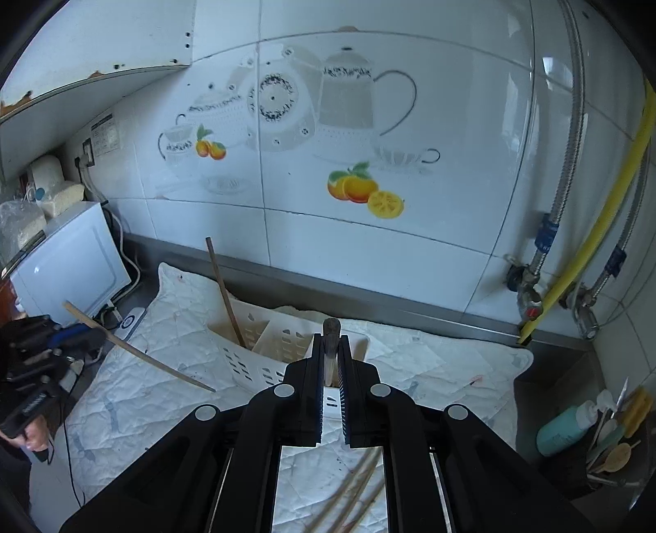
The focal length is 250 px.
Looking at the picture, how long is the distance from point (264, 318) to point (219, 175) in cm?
23.6

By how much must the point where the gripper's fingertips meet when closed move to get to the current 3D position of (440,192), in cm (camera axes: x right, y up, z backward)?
(13.5, 14.1, -14.0)

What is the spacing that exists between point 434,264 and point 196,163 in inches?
16.09

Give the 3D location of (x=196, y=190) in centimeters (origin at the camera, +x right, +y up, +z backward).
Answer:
(-23.2, 15.7, -38.6)

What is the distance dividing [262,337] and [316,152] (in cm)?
24.2

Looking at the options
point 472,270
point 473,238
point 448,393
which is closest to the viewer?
point 473,238

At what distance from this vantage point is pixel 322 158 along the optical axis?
0.293m

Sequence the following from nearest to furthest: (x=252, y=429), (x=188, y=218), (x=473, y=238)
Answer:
(x=252, y=429)
(x=473, y=238)
(x=188, y=218)

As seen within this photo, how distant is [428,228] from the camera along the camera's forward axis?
0.993ft

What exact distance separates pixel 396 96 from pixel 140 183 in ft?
1.747

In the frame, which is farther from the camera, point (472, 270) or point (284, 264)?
point (284, 264)

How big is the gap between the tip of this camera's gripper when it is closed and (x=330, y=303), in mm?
279

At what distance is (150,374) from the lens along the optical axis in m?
0.359

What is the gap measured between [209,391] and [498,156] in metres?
0.529

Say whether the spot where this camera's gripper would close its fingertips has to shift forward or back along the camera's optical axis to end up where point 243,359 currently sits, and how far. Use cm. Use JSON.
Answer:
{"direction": "forward", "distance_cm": 16.0}

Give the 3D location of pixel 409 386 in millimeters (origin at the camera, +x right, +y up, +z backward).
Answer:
(138, -179, -379)

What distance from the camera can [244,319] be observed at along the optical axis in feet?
1.095

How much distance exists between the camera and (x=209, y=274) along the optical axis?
46.7cm

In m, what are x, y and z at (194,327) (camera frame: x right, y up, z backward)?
(-0.268, -0.098, -0.457)

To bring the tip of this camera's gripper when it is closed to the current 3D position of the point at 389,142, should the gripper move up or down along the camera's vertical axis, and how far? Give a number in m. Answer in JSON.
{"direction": "up", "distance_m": 0.193}

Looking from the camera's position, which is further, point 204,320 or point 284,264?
point 204,320

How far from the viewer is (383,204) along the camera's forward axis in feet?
1.001

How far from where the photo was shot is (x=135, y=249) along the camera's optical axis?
55.6 centimetres

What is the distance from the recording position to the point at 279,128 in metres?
0.281

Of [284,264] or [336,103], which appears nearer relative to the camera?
[336,103]

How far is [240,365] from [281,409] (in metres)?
0.275

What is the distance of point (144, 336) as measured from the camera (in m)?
0.424
